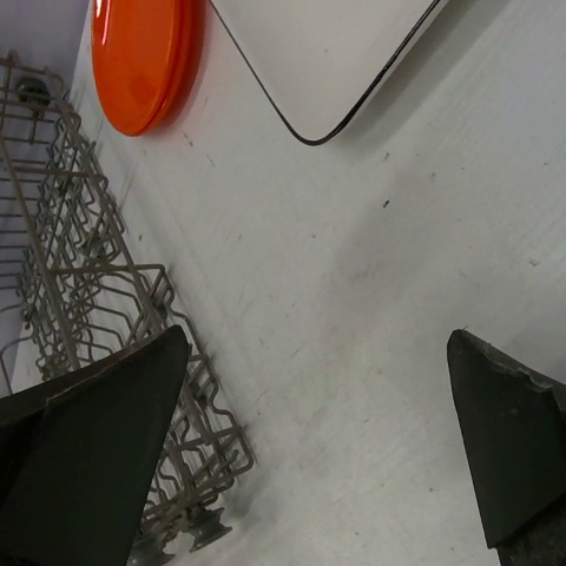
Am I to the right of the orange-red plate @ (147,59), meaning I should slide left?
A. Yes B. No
A
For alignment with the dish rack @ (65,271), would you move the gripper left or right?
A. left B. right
A
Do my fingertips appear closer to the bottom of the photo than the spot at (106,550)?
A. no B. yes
A
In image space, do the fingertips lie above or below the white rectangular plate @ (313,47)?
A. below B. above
A
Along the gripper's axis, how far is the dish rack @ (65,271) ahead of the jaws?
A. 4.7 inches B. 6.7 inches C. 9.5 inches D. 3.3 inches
A
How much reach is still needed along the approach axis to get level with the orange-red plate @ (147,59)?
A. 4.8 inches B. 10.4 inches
B
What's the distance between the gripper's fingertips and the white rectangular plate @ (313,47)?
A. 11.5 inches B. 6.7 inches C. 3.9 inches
B
